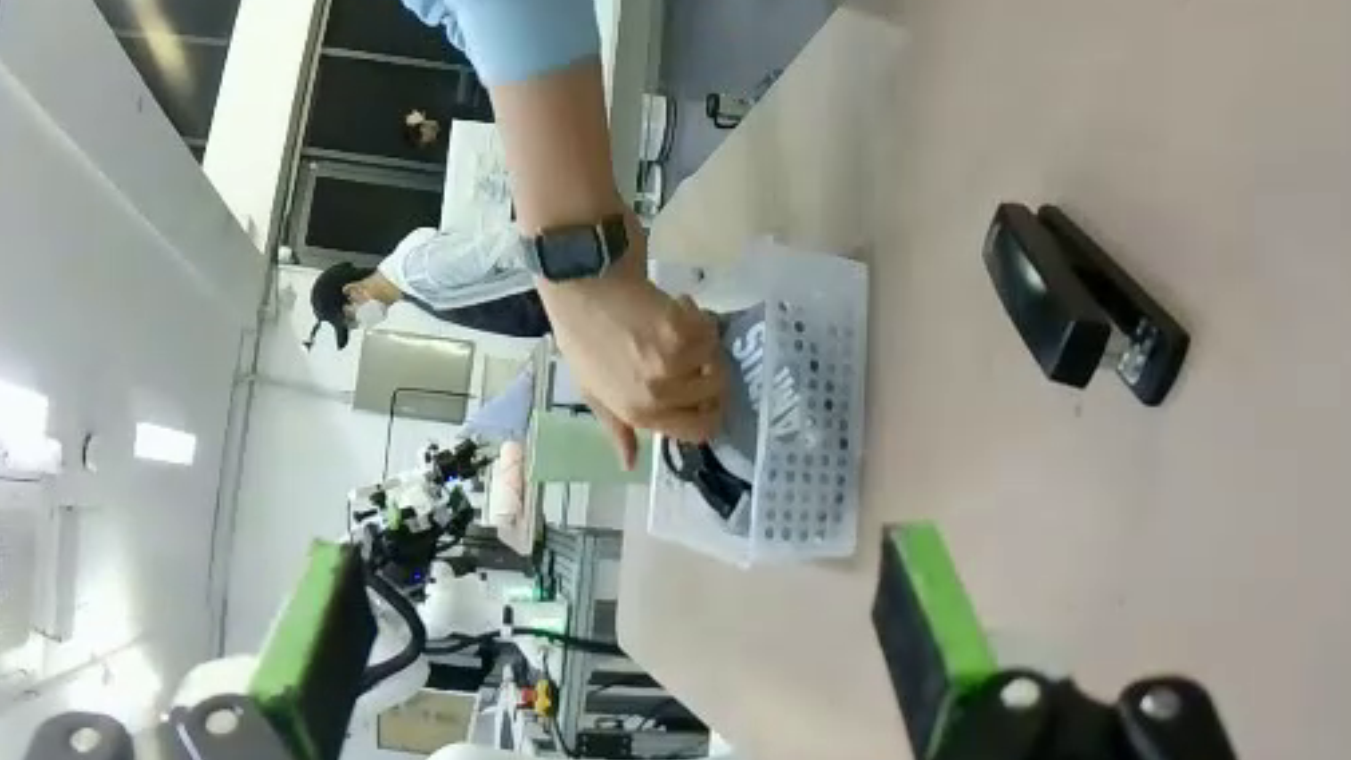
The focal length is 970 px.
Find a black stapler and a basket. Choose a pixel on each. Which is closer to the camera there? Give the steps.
Black stapler: pixel (1084, 317), depth: about 31.6 cm
Basket: pixel (798, 515), depth: about 58.9 cm
Comparison: 31.6 < 58.9
Answer: black stapler
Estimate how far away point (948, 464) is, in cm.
48.7
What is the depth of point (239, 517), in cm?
520.2
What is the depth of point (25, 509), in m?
2.905
